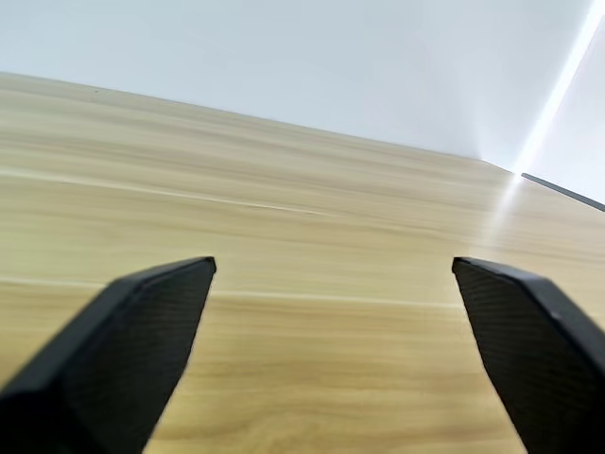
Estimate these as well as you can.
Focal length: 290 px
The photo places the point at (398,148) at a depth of 0.657 m.
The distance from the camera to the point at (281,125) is 0.596 m.
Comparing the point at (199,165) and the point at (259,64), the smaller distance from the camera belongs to the point at (199,165).
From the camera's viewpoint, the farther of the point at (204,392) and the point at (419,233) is the point at (419,233).
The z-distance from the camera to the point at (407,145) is 0.658 m.
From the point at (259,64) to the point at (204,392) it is 0.572 m.
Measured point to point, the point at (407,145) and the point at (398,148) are 0.023 m apart.
